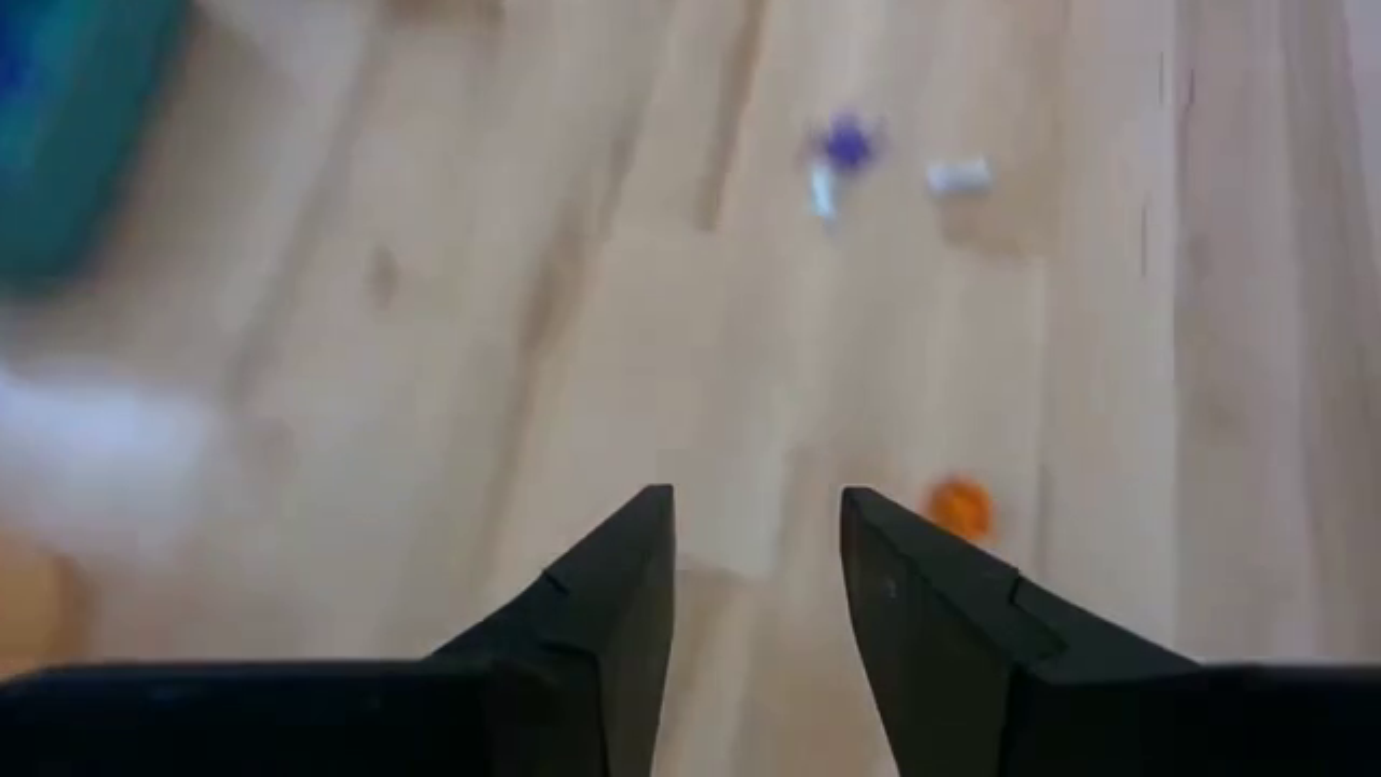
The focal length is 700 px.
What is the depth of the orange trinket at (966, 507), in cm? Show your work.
Real span ≈ 2.4 cm
Endpoints: (930, 490), (996, 522)
Span in the image = √((996 - 930)² + (522 - 490)²) = 73 px
Depth = focal length × real span / span in the image = 700 × 2.4 / 73 = 23.0 cm
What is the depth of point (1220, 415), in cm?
24.7
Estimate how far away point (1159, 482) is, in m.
0.24
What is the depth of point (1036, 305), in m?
0.26
